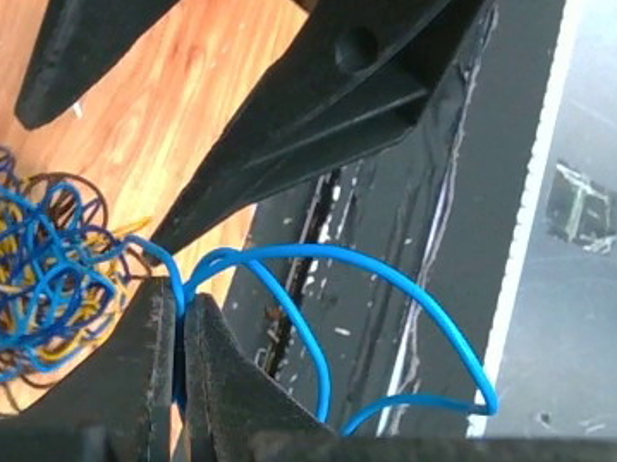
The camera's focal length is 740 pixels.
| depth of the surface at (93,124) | 333 millimeters |
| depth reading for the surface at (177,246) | 183 millimeters |
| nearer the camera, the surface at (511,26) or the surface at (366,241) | The surface at (366,241) |
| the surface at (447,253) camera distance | 427 millimeters |
